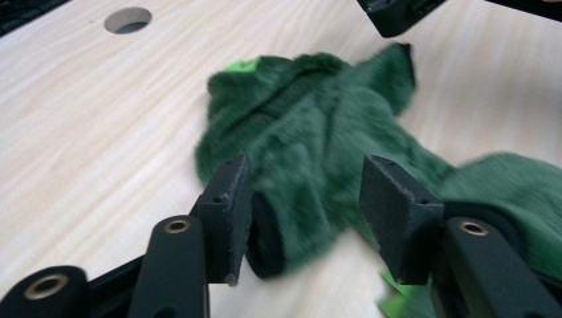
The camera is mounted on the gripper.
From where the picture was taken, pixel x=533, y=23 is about 12.1 inches away.
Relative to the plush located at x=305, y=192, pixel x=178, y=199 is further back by 1.4 inches.
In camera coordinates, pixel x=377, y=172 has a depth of 3.6 inches.
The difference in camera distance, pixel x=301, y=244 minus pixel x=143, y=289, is 4.4 inches.
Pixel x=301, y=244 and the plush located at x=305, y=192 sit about 1.1 inches from each other.
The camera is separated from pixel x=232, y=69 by 9.2 inches.
